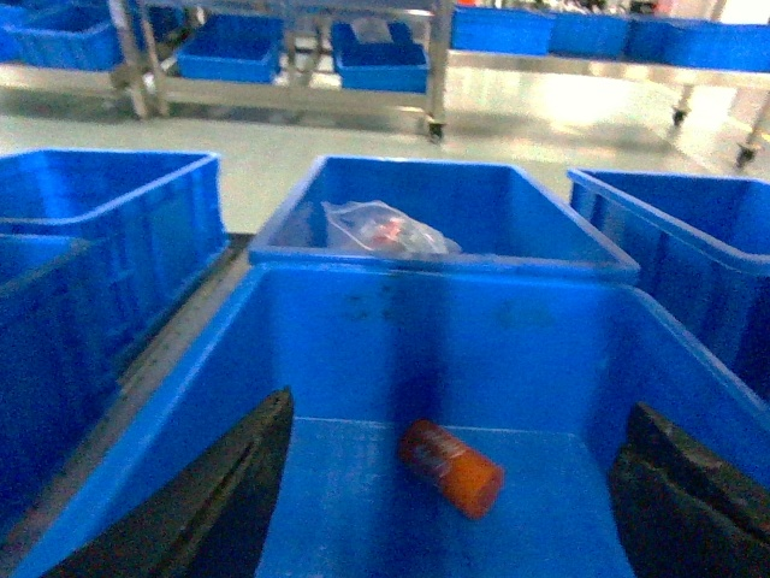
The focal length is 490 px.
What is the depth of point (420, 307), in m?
0.415
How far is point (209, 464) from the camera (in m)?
0.077
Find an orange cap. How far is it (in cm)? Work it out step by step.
Location: (454, 467)
Opposite edges: (404, 435), (495, 500)
Apparent size = √((495 − 404)² + (500 − 435)²) = 112 px
True size ≈ 9.0 cm
Distance from the camera = focal length × true size ÷ apparent size = 490 × 9.0 ÷ 112 = 39.4 cm
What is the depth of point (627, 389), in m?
0.388
